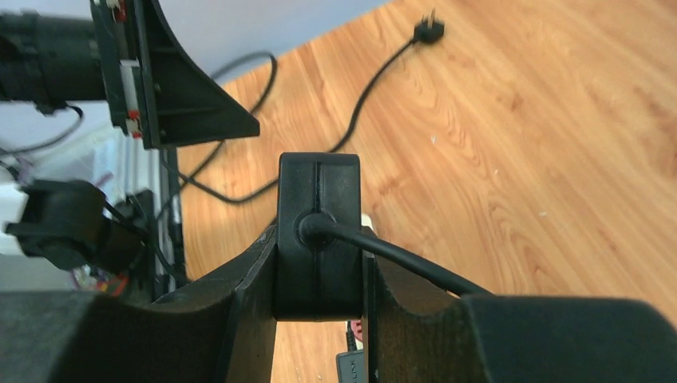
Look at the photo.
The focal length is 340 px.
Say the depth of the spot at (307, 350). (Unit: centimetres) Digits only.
35.3
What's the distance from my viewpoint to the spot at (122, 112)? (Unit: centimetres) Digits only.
23.0
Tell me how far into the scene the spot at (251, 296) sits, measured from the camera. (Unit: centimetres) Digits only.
8.5
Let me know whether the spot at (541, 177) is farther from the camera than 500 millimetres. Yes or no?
No.
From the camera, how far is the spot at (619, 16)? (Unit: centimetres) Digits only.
42.4
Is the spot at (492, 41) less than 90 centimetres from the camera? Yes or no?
Yes.
